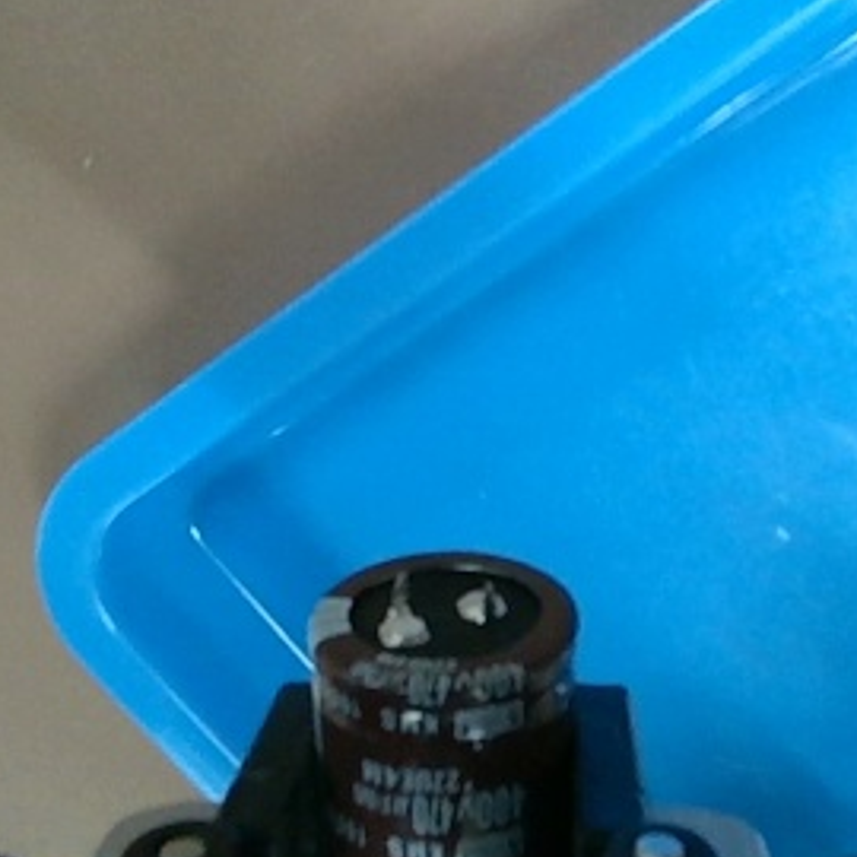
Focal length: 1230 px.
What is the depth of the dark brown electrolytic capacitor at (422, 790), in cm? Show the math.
Real size ≈ 2.8 cm
Edges: (328, 790), (572, 790)
Apparent size = 572 - 328 = 244 px
Depth = focal length · real size / apparent size = 1230 · 2.8 / 244 = 14.1 cm
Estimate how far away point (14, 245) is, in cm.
26.8
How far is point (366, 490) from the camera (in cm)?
27.6
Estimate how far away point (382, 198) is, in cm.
25.7
